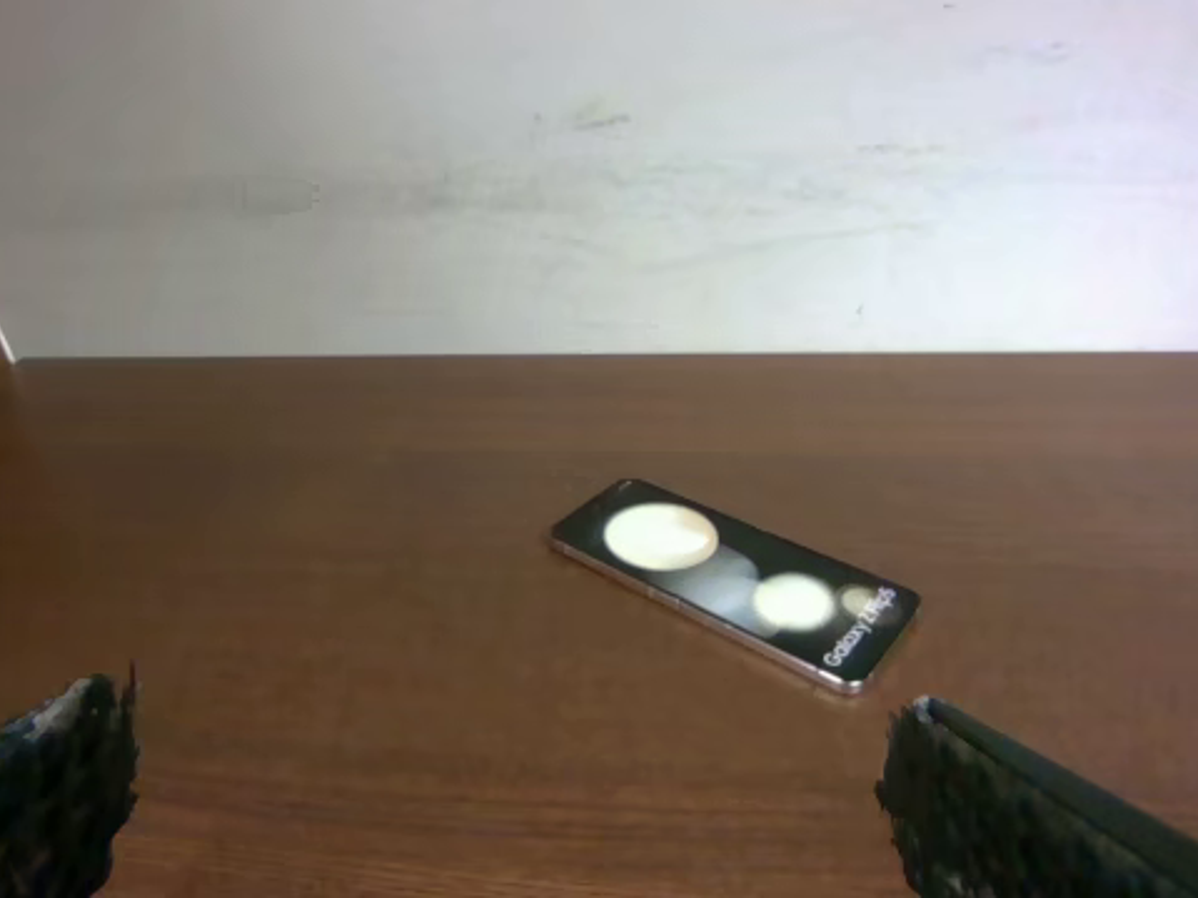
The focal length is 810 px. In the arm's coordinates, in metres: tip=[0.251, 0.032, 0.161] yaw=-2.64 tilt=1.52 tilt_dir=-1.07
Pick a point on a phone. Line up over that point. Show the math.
Phone: at (735, 582)
Spot straight below the gripper: below the image
Gap right in the image ≈ 0.085 m
Gap up in the image ≈ 0.234 m
Image right, in the arm's axes = (cos(yaw), sin(yaw)) = (cos(-2.64), sin(-2.64)) = (-0.877, -0.481)
Image up, in the arm's axes = (-sin(yaw), cos(yaw)) = (0.481, -0.877)
Move = gap right · image right + gap up · image up = 0.085 · (-0.877, -0.481) + 0.234 · (0.481, -0.877) = (0.038, -0.246) m
Target = tip + move = (0.251, 0.032) + (0.038, -0.246) = (0.289, -0.214) m
Length of the move = √(0.038² + (-0.246)²) = 0.249 m
Lined up before the move (within 0.02 m)? 0.249 ≥ 0.02, so no
